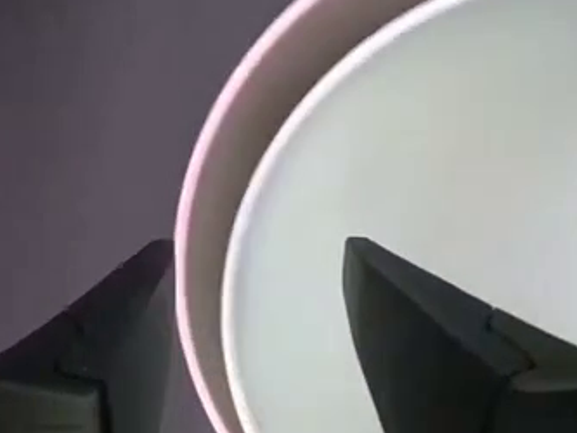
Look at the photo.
Q1. How far must I push the gripper forward so the fingertips line up with the white bowl at (524, 141), in meters? Number only.
A1. 0.016

Q2. Is the white bowl at (524, 141) to the gripper's left or to its right?
A2. right

